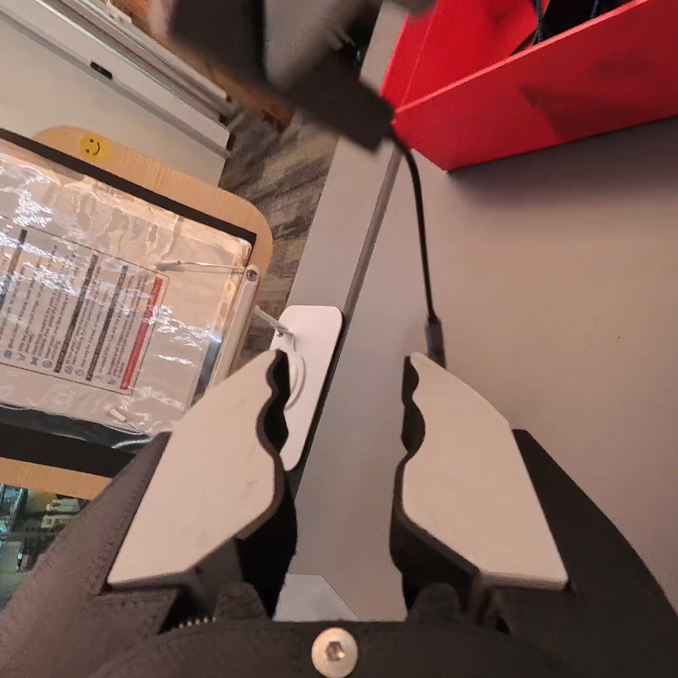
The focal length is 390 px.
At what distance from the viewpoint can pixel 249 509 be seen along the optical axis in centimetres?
7.0

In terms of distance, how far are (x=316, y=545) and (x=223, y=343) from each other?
0.243m

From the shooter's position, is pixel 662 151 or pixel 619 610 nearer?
pixel 619 610

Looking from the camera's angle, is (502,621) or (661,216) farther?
(661,216)

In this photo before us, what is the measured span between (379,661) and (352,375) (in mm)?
411

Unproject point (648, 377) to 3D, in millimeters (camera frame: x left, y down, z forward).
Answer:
(-194, 26, 239)

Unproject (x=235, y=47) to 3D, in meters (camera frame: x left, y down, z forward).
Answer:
(0.028, -0.077, 0.116)

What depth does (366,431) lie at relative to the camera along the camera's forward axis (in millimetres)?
408

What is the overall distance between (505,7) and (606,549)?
0.558 m

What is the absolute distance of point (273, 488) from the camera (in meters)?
0.074

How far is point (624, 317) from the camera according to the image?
262 mm

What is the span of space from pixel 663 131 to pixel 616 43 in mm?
84

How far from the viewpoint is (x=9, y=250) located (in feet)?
1.199

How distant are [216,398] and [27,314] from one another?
0.368m

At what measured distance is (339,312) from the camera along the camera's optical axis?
20.12 inches

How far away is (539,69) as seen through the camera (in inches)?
10.93

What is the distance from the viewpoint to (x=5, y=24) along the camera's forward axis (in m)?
3.160

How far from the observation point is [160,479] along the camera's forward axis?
77 mm

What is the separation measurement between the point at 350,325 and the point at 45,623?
1.463ft

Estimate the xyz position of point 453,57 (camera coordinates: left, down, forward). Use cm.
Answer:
(-11.8, -28.5, 43.7)
